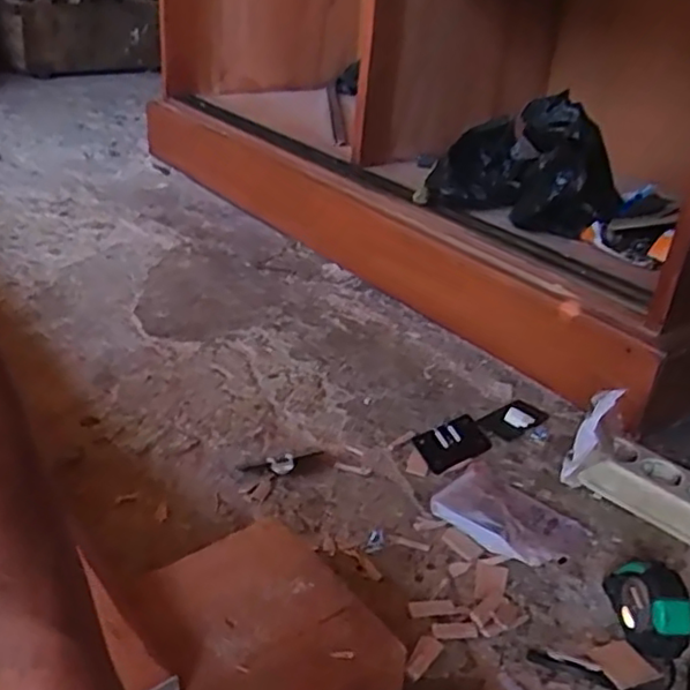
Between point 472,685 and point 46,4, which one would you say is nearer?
point 472,685

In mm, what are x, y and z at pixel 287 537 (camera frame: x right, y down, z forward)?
(-44, 147, 553)

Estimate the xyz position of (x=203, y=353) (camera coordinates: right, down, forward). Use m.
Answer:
(-0.175, 0.011, 0.892)

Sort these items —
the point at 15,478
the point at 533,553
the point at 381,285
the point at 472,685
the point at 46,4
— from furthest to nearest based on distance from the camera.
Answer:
1. the point at 46,4
2. the point at 381,285
3. the point at 533,553
4. the point at 472,685
5. the point at 15,478

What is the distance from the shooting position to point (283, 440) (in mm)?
768

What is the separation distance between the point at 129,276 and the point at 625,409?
0.704m

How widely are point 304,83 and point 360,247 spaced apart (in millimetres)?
716

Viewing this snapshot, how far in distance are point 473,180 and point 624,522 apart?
56.3 cm

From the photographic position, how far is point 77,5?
2.133 meters

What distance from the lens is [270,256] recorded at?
3.829 feet

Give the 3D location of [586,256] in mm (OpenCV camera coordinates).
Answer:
(314, -115, 938)

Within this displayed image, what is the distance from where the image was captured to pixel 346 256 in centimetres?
115.8

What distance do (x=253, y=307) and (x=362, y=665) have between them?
0.608m

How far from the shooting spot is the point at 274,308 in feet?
3.240

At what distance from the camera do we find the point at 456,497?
66.8 centimetres

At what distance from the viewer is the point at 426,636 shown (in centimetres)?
54.5

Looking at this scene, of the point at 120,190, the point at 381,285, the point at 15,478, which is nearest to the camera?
the point at 15,478

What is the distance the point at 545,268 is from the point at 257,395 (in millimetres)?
388

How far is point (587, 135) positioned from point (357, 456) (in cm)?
47.6

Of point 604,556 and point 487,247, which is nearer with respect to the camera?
point 604,556

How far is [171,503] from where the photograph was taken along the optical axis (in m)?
0.674

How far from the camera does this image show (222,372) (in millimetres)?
860

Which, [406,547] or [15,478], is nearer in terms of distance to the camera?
[15,478]
